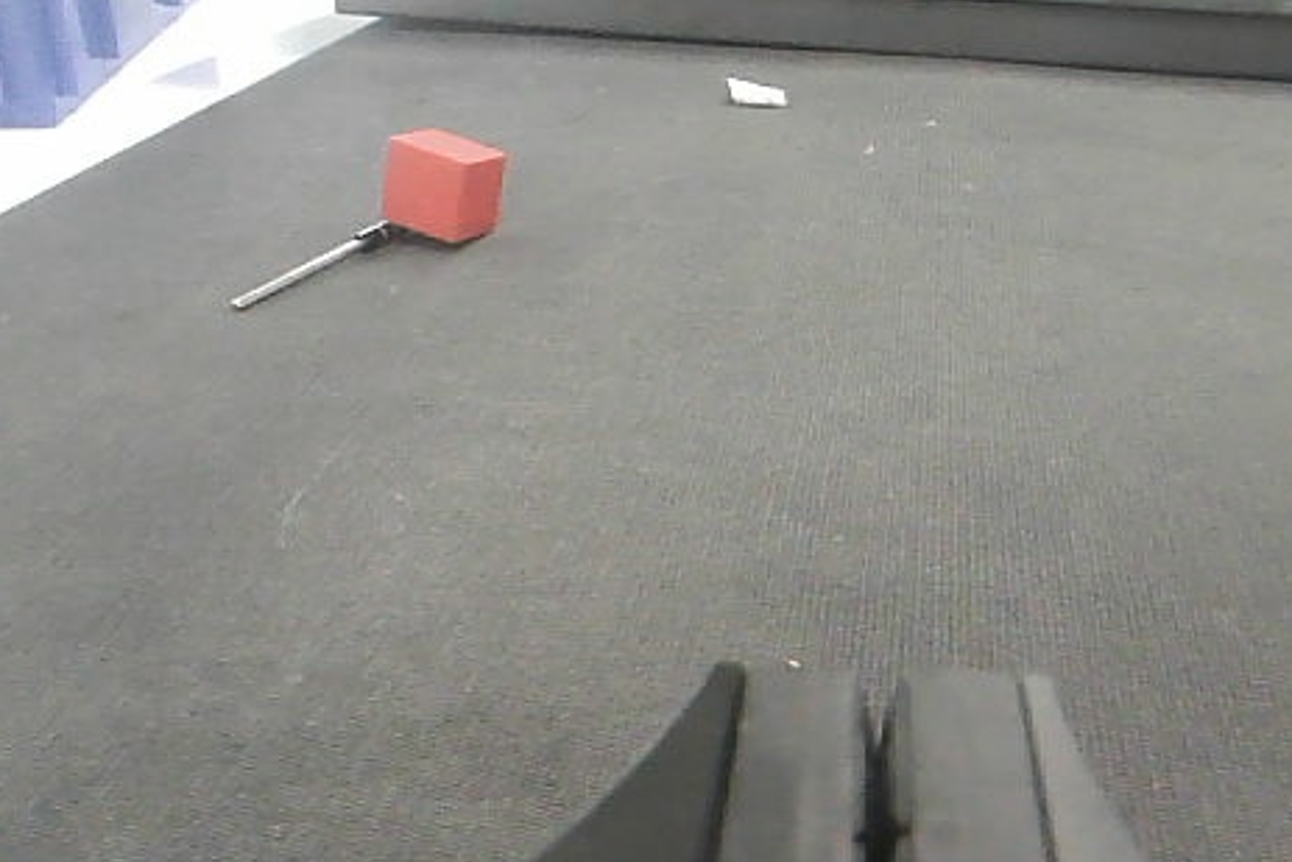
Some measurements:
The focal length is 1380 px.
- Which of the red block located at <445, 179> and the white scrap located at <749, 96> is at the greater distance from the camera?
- That's the white scrap.
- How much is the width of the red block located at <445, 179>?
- About 4.5 centimetres.
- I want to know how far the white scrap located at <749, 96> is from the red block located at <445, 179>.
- That's roughly 30.3 centimetres.
